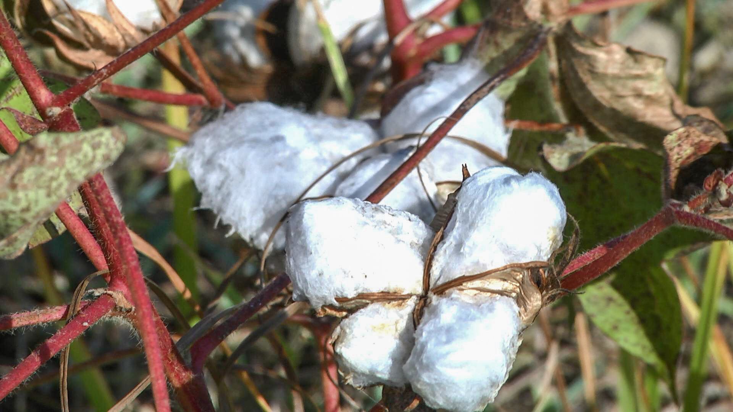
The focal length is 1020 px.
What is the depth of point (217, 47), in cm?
29.3
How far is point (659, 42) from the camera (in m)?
0.341
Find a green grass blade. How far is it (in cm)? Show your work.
Pixel: (182, 193)
Edges: (171, 43), (188, 314)
Size in pixels = √((188 - 171)² + (314 - 43)²) = 272 px
Physical size ≈ 7.1 cm
Depth = focal length · physical size / size in pixels = 1020 · 7.1 / 272 = 26.6 cm
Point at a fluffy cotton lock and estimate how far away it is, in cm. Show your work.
Pixel: (267, 163)
Edges: (197, 186), (372, 129)
Size in pixels = √((372 - 197)² + (186 - 129)²) = 184 px
Physical size ≈ 4.0 cm
Depth = focal length · physical size / size in pixels = 1020 · 4.0 / 184 = 22.2 cm
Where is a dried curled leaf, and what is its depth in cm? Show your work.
Pixel: (622, 89)
Edges: (556, 42), (718, 121)
Size in pixels = √((718 - 556)² + (121 - 42)²) = 180 px
Physical size ≈ 4.1 cm
Depth = focal length · physical size / size in pixels = 1020 · 4.1 / 180 = 23.2 cm
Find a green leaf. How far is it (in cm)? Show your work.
Pixel: (636, 278)
Edges: (601, 144), (667, 381)
Size in pixels = √((667 - 601)² + (381 - 144)²) = 246 px
Physical size ≈ 5.6 cm
Depth = focal length · physical size / size in pixels = 1020 · 5.6 / 246 = 23.2 cm
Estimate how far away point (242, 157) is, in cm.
22.0
